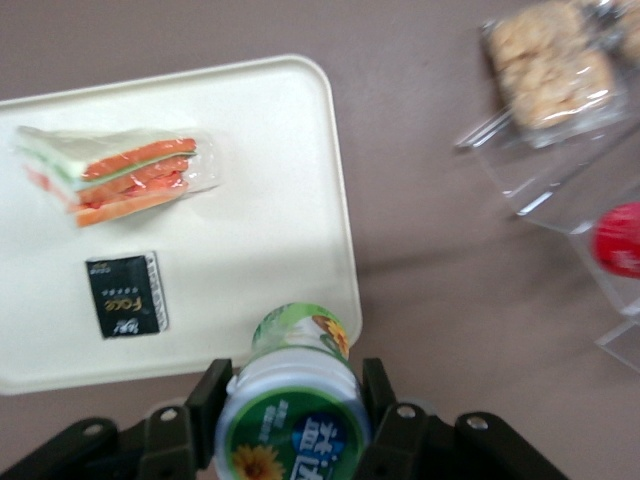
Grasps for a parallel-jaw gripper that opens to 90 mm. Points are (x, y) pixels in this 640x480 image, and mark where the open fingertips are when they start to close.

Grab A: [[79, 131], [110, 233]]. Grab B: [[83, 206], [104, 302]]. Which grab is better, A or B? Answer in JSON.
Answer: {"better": "A", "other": "finger_hits_object"}

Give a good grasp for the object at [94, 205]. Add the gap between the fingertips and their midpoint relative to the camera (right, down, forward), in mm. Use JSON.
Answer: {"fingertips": [[79, 129], [93, 238]], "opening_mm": 77, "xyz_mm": [-171, -40, 274]}

